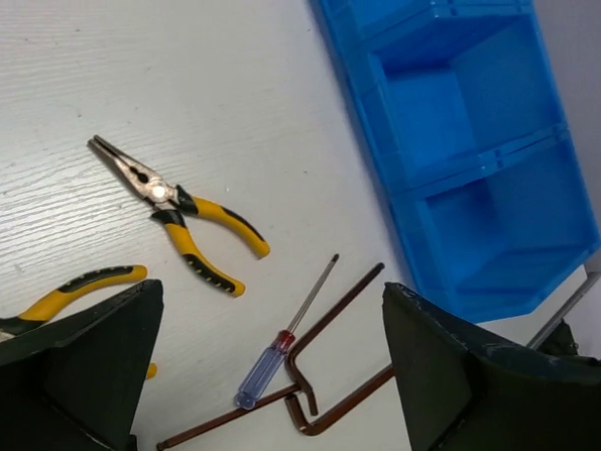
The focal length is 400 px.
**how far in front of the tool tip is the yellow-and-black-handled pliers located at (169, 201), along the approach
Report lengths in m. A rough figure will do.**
Looks like 0.14 m.

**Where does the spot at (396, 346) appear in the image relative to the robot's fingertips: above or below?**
In the image, the spot at (396, 346) is below the robot's fingertips.

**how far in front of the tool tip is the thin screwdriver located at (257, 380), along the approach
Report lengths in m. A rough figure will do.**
Looks like 0.04 m.

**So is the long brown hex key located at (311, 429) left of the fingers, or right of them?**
Easy: right.

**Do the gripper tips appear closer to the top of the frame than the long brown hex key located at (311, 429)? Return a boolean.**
True.

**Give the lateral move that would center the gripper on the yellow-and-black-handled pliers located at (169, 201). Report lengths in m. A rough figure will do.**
Approximately 0.09 m left.

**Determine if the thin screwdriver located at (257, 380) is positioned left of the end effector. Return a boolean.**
true

